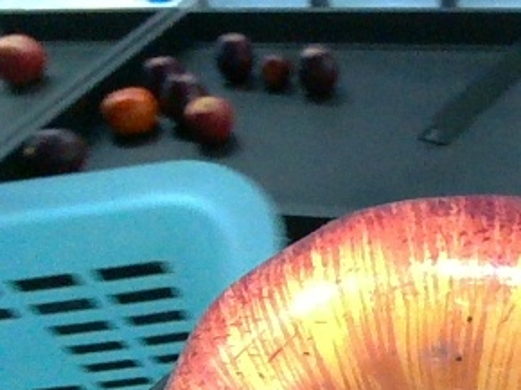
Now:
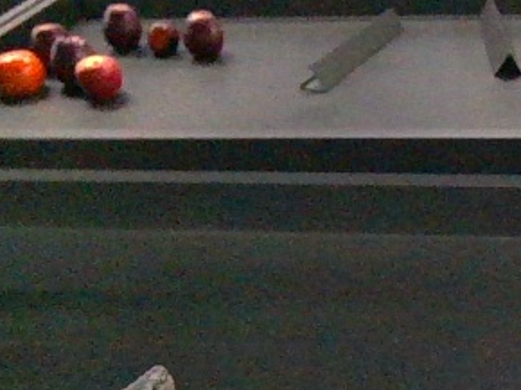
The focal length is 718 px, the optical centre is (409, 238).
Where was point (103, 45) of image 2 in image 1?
[215, 75]
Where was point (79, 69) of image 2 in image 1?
[190, 111]
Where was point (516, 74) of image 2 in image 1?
out of view
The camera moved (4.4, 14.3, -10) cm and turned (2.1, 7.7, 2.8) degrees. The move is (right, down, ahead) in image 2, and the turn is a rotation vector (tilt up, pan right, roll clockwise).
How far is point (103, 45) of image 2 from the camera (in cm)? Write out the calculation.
In image 1: (215, 75)
Lens distortion: small
Corrected for the turn = (215, 75) rotated by (-2.1, -7.7, -2.8) degrees = (101, 108)
Parallax in y = 108 - 45 = 63 px
Pixels from centre = 108 - 238 = -130 px
Depth = (focal length · move down - pixels from centre · move ahead) / parallax = (718 · 14.3 - (-130) · (-10)) / 63 = (10267.4 - 1300) / 63 = 8967.4 / 63 = 142.3 cm
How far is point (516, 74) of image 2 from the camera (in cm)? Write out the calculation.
In image 1: out of view, so can't triangulate
Estimated depth ≈ 123.0 cm
